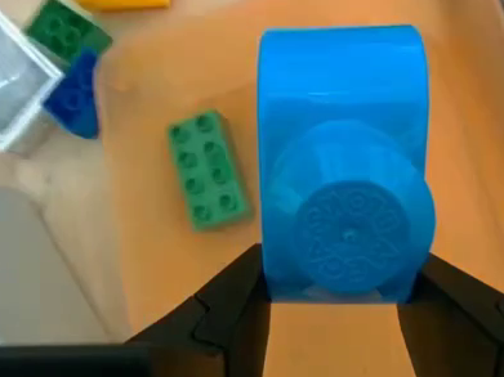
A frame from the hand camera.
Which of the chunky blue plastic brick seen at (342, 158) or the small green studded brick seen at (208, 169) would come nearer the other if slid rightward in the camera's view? the small green studded brick
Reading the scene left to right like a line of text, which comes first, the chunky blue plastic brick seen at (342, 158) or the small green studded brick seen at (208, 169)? the small green studded brick
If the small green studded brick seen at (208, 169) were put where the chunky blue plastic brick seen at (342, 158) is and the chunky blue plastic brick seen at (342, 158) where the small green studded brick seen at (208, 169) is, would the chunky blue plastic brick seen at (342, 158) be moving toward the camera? no
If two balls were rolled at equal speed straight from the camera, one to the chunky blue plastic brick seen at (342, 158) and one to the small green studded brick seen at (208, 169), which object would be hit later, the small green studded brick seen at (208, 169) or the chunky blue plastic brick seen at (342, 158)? the small green studded brick
